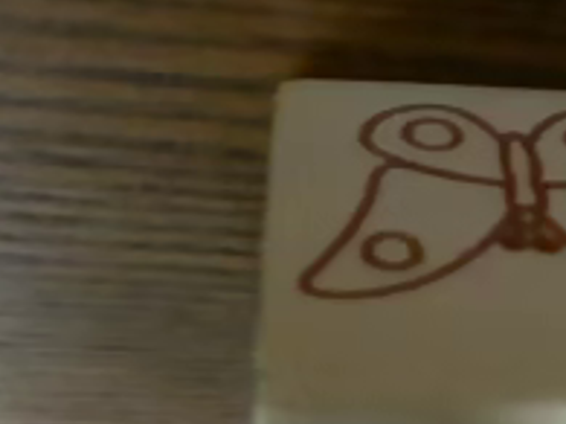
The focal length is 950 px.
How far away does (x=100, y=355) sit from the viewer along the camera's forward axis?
86 mm

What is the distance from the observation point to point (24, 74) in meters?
0.069

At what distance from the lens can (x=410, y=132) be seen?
6.1 centimetres

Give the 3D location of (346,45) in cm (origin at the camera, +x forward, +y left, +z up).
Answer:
(6.6, -0.5, 1.2)

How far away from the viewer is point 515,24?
0.064 m

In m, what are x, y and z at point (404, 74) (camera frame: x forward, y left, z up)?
(0.067, -0.009, 0.010)

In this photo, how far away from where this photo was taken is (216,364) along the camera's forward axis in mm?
86

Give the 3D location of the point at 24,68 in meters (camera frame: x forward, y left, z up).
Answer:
(0.069, 0.017, 0.010)

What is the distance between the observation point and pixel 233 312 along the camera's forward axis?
82 millimetres

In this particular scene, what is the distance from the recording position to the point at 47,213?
0.076 meters

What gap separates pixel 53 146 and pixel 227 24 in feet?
0.054

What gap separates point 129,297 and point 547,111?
3.8 centimetres

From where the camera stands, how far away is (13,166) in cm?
7.4

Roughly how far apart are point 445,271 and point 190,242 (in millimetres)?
32

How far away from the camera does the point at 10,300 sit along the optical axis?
82mm
